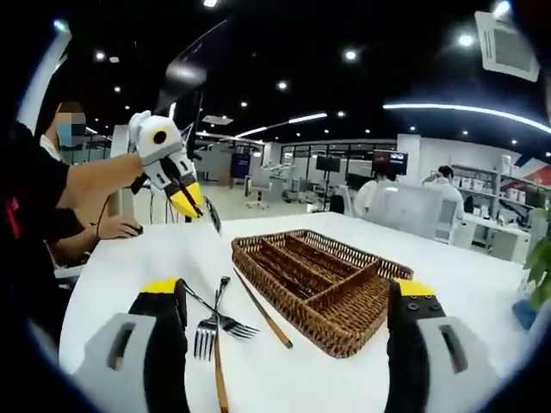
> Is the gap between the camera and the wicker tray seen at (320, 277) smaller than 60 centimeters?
Yes.
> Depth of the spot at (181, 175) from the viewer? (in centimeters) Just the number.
23.9
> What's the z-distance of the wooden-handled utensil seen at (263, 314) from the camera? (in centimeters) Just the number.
24.7
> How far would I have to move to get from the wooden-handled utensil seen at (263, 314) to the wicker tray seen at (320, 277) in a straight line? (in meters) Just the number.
0.120
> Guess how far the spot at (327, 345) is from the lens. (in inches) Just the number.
6.8
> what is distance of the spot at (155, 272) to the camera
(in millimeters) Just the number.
290
